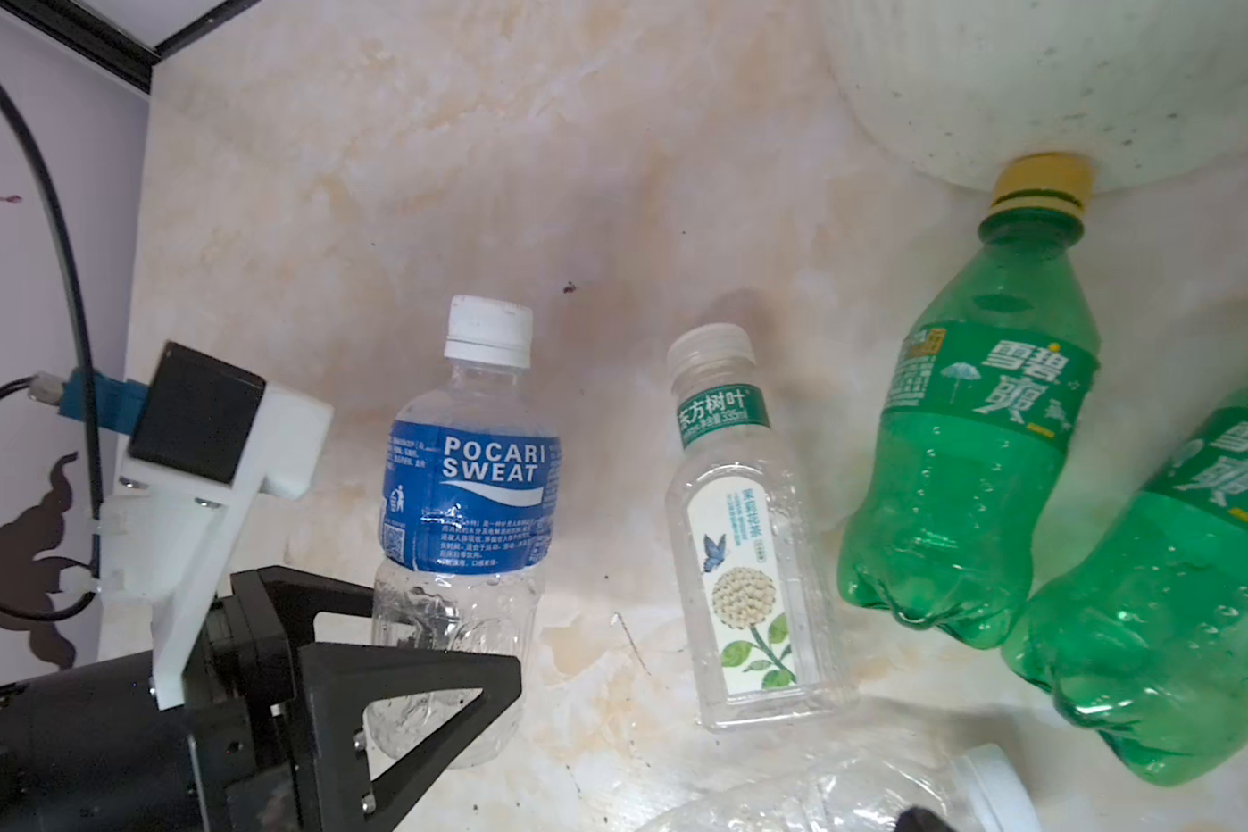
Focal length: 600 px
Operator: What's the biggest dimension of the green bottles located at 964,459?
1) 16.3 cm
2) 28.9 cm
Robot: 1
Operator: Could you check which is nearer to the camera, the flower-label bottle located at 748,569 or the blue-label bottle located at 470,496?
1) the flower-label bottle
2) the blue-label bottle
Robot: 2
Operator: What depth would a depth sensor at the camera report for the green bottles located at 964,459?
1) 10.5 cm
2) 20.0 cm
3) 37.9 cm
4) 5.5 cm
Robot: 2
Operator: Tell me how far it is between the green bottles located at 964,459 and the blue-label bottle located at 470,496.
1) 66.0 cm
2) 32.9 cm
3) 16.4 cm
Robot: 3
